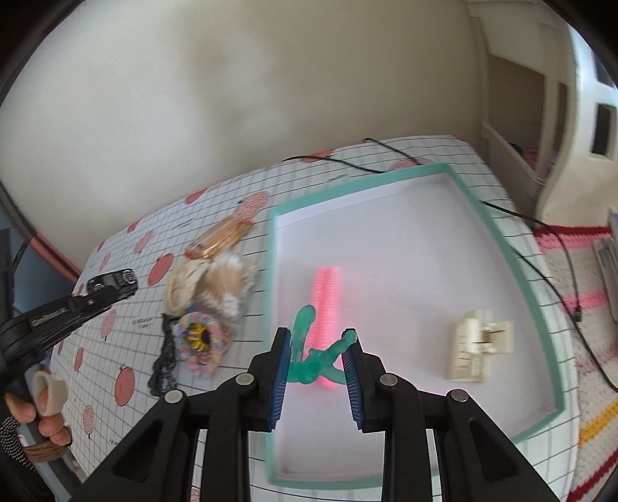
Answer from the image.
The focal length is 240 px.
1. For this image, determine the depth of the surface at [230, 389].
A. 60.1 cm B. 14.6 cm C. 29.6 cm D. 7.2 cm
D
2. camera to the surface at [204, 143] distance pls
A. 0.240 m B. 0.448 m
B
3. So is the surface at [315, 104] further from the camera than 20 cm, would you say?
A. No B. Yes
B
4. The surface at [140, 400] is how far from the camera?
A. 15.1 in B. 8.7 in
B
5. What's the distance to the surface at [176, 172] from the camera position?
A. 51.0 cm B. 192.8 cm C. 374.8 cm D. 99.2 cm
A
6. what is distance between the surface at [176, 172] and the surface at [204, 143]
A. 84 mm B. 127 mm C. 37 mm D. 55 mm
B
